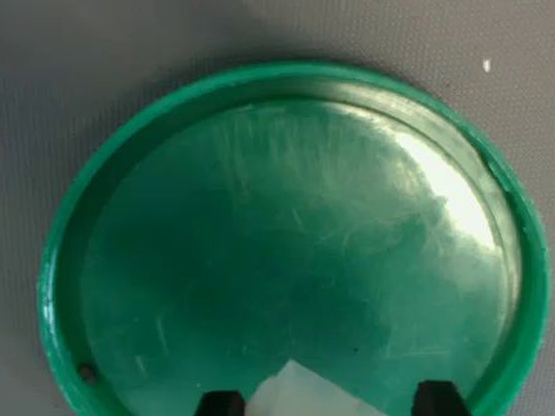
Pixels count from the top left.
Question: the depth at the spot at pixel (18, 389) in centimeters?
Answer: 14.5 centimeters.

Question: the depth at the spot at pixel (80, 169) in centimeters?
Answer: 13.0 centimeters.

Question: the depth at the spot at pixel (468, 332) in centimeters?
Answer: 14.3 centimeters.

Question: the depth at the spot at pixel (85, 376) in centimeters?
Answer: 14.2 centimeters.

Question: the depth at the spot at pixel (264, 249) in centimeters?
Answer: 13.6 centimeters.

Question: the depth at the spot at pixel (434, 35) in centimeters?
Answer: 12.4 centimeters.

Question: What distance separates the spot at pixel (329, 24) from the camera in centimeters?
Answer: 12.3 centimeters.

Question: Estimate, in the real 3D scene, the distance from the spot at pixel (468, 332) to the spot at pixel (85, 376). Answer in centimeters.
Answer: 7.2 centimeters.

